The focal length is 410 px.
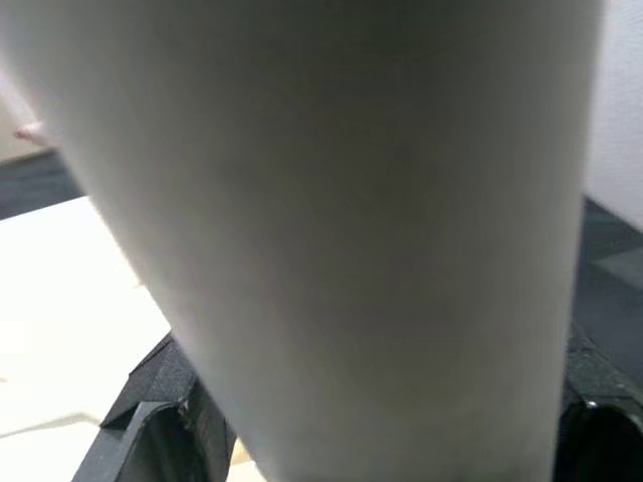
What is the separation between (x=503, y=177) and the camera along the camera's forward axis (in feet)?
0.151

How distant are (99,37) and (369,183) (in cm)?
3.1

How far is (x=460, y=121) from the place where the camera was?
42 mm

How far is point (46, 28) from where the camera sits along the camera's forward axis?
1.67 inches

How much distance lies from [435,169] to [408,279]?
0.52 inches

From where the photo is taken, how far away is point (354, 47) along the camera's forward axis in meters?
0.039

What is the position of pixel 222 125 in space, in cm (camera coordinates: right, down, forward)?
(-1.0, -1.2, 4.2)

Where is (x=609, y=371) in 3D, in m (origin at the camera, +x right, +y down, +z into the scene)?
(0.044, 0.020, 0.062)

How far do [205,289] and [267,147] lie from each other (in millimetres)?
21

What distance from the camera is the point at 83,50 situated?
0.042m

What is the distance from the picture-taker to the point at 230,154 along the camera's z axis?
0.043m

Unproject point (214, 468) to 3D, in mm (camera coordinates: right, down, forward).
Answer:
(-18, 38, 67)

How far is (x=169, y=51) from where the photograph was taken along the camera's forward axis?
0.040 m

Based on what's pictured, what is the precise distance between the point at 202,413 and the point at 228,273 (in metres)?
0.028

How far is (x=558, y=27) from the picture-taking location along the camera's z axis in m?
0.045

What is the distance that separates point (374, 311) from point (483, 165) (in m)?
0.021

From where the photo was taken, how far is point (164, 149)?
1.74 inches
